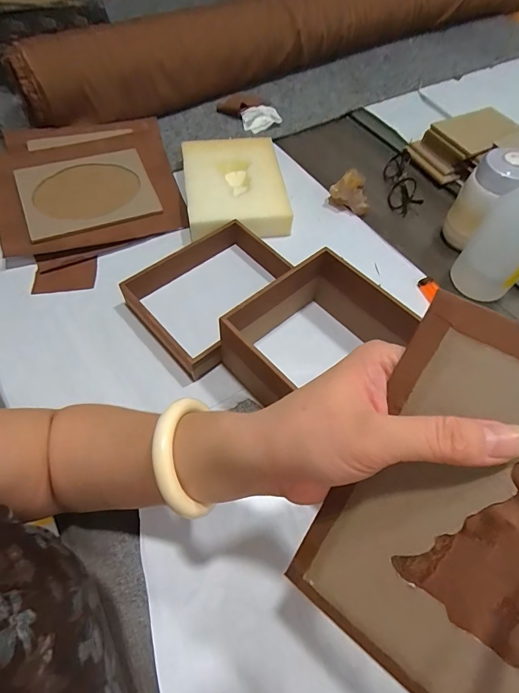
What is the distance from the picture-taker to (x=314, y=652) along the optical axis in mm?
328

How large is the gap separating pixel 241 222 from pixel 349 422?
44.0 centimetres

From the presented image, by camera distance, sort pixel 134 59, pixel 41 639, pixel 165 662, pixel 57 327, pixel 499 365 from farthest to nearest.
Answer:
1. pixel 134 59
2. pixel 57 327
3. pixel 165 662
4. pixel 41 639
5. pixel 499 365

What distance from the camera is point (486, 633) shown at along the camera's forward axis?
0.581 ft

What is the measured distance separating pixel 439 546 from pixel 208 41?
93.6cm

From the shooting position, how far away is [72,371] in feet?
1.68

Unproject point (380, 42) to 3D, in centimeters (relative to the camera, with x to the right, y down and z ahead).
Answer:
(31.7, -79.9, 101.3)

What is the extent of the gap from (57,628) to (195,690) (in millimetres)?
168

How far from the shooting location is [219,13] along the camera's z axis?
76.6 centimetres

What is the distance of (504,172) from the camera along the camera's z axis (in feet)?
1.68

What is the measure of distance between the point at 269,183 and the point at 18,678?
22.93 inches

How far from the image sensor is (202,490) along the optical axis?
24.5cm

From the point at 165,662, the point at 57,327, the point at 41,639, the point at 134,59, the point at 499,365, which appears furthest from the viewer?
the point at 134,59

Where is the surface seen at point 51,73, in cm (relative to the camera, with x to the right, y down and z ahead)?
(-39.8, -52.1, 73.5)

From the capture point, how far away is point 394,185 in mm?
672

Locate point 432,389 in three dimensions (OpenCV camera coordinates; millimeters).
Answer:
(83, 21, 184)

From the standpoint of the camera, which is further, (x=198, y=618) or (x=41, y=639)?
(x=198, y=618)

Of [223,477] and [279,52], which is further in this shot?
[279,52]

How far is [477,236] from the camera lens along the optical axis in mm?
514

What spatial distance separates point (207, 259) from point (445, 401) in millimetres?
440

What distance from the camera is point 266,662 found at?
327mm

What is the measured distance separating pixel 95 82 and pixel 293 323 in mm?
691

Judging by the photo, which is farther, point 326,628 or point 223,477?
point 326,628
